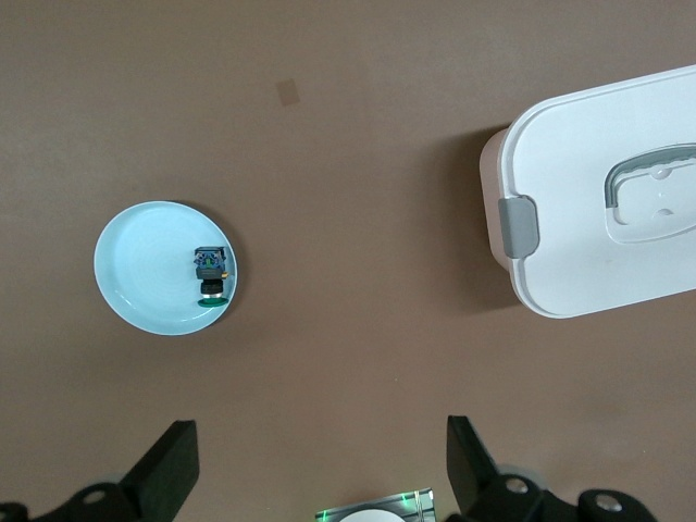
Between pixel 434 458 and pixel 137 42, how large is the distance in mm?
721

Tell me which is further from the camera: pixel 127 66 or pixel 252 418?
pixel 252 418

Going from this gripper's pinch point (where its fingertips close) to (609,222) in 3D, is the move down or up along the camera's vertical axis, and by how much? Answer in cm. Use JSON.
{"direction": "up", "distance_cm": 10.7}

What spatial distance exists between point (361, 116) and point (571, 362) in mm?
487

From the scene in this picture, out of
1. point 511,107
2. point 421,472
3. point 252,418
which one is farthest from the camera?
point 421,472

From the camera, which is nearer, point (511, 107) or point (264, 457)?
point (511, 107)

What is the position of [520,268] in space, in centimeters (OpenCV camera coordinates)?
(17.9, 0.3, 44.7)

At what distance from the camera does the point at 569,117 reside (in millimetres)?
405

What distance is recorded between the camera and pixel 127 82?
1.674 ft

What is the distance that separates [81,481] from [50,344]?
0.23 metres

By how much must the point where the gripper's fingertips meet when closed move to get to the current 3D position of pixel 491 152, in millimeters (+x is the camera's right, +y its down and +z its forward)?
(169, -191, 314)

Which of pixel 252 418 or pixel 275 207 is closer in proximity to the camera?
pixel 275 207

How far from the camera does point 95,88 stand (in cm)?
50.9

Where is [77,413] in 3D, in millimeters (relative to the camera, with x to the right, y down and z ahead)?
(-404, 219, 616)

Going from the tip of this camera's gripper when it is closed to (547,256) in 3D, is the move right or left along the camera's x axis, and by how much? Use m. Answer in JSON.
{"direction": "right", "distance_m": 0.216}

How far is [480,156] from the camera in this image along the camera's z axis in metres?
0.55

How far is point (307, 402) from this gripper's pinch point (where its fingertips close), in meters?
0.50

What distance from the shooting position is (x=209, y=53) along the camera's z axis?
50.9 cm

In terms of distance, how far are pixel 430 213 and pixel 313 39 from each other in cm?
26.5

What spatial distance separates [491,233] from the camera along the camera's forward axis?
0.56 metres

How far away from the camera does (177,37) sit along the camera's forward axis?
0.50 metres

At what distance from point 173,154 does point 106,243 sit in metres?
0.15

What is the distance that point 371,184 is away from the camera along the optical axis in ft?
1.84

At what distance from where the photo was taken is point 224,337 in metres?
0.60

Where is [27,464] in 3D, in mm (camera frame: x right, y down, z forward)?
(-487, 300, 630)

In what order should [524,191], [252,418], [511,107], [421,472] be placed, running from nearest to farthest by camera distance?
[524,191]
[511,107]
[252,418]
[421,472]

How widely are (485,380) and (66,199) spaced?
641 millimetres
